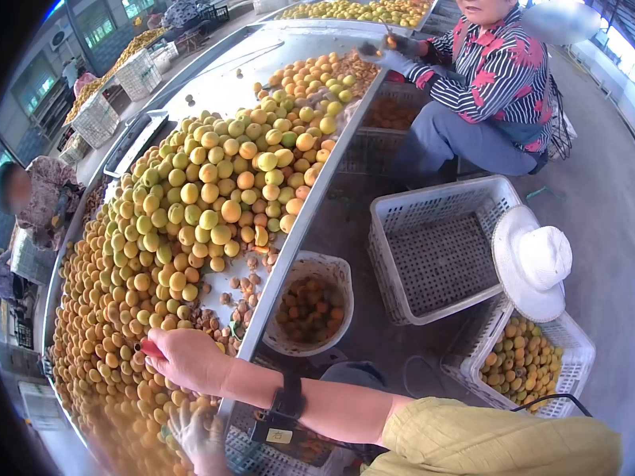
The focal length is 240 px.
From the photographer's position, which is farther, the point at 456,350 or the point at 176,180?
the point at 456,350

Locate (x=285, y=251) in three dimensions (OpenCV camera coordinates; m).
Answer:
(-0.059, 0.024, 0.438)

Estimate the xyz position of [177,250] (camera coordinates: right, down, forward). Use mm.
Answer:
(-328, 28, 503)

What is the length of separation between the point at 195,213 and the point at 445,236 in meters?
0.870

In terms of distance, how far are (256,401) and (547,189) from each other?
1639 millimetres

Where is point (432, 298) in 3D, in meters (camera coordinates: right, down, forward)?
(0.414, 0.224, 0.797)

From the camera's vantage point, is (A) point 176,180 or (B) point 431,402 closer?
(B) point 431,402

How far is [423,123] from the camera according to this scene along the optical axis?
56.7 cm

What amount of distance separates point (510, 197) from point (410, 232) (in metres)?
0.419

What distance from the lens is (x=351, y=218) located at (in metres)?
0.950

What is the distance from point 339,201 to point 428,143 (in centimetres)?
45.8

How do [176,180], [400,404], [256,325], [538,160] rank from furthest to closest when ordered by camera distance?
[538,160] > [176,180] > [256,325] > [400,404]

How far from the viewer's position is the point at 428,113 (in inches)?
21.38

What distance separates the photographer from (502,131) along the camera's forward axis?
0.543 meters

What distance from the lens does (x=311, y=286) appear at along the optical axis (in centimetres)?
79.0

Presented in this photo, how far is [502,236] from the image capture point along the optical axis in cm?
57.8

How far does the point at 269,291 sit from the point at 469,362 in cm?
57.0

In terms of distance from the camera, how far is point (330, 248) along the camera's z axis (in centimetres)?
92.3

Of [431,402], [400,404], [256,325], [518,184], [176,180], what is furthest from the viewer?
[518,184]

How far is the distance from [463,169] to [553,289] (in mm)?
721

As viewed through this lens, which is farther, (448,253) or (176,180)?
(448,253)

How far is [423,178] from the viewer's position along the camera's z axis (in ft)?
2.389

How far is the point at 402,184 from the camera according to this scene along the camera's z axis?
0.896 metres
